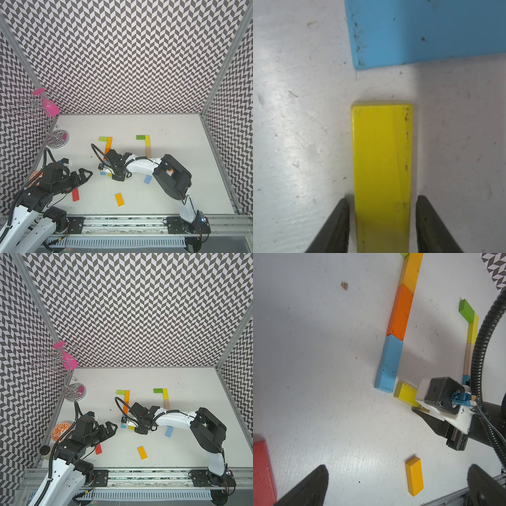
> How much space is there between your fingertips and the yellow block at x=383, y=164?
1.3 in
